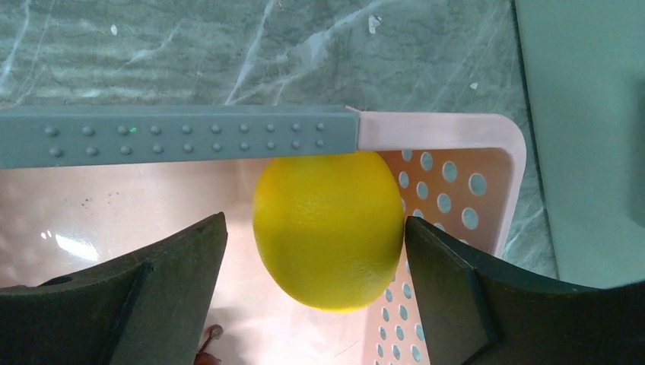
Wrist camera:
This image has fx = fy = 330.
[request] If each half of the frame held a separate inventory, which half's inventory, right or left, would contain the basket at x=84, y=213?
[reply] Left.
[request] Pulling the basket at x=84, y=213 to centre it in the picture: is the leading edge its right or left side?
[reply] Right.
